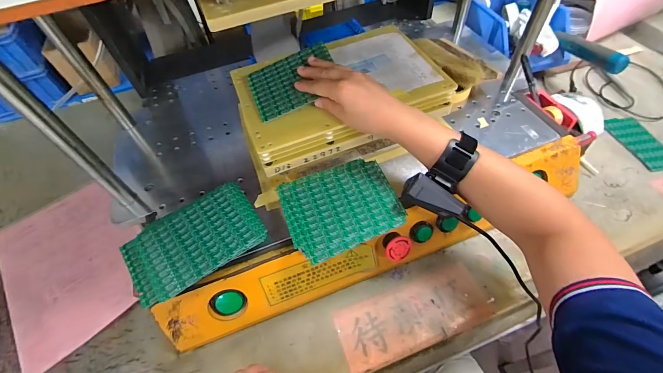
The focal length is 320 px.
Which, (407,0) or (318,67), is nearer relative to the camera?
(318,67)

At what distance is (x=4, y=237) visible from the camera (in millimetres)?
533

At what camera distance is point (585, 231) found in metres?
0.32

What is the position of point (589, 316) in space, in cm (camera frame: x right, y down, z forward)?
(21.2, 10.6, 26.1)

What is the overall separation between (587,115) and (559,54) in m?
0.17

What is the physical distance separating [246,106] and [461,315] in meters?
0.41

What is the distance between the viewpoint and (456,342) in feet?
1.39

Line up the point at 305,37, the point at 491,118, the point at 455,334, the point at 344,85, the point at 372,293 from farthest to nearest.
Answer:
1. the point at 305,37
2. the point at 491,118
3. the point at 372,293
4. the point at 455,334
5. the point at 344,85

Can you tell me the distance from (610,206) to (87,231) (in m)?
0.87

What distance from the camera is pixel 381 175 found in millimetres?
424

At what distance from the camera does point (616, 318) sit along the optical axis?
25.1cm

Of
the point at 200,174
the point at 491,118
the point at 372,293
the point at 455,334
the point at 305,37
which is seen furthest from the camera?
the point at 200,174

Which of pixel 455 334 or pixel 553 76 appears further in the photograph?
pixel 553 76

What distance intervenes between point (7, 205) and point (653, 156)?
3.834 feet

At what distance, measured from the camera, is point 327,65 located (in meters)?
0.42

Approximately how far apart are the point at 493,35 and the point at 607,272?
54.5cm

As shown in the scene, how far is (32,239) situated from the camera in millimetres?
534

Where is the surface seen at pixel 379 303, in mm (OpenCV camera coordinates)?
(68, 165, 448)

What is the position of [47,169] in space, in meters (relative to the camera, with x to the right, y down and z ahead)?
(-0.571, -0.033, 0.638)

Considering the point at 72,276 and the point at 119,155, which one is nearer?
the point at 72,276

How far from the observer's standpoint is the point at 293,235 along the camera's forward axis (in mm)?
385

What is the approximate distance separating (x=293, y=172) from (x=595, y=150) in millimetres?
547

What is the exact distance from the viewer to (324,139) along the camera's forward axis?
43.7 centimetres
